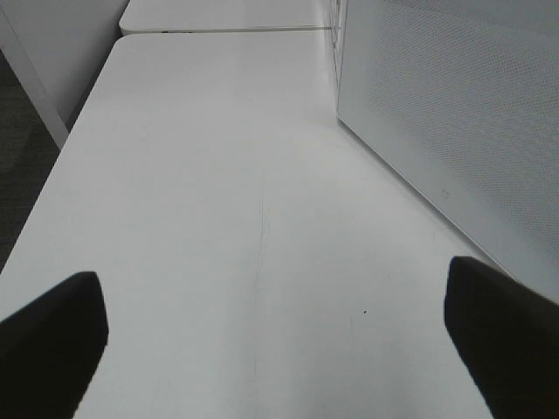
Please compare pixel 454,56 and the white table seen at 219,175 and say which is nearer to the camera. Pixel 454,56
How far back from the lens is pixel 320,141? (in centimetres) 52.7 cm
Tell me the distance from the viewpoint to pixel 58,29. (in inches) 22.6 in
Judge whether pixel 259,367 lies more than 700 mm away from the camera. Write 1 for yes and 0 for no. 0
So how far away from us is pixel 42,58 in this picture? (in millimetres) 546 mm
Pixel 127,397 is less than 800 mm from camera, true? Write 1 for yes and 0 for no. 1
